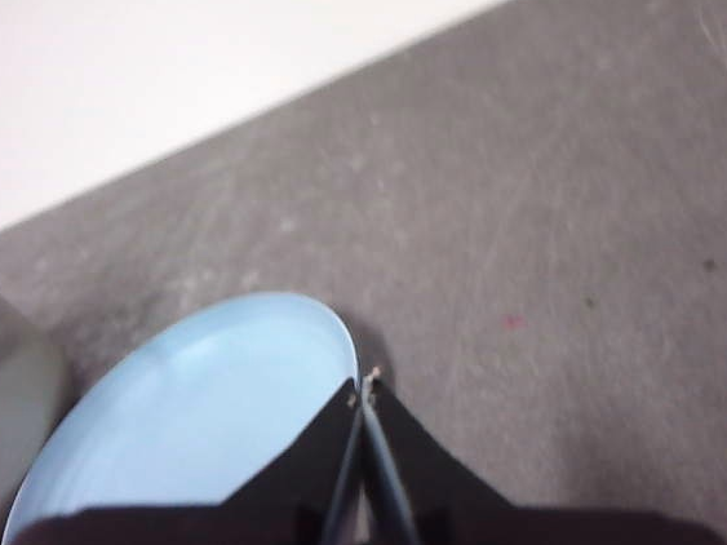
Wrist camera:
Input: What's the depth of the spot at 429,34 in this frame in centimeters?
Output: 70.9 cm
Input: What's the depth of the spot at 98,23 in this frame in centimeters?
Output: 72.0 cm
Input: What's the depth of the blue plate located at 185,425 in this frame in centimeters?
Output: 33.5 cm
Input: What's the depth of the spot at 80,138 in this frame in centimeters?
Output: 81.1 cm
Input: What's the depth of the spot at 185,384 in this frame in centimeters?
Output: 36.4 cm
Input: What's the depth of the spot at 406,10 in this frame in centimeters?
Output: 70.9 cm
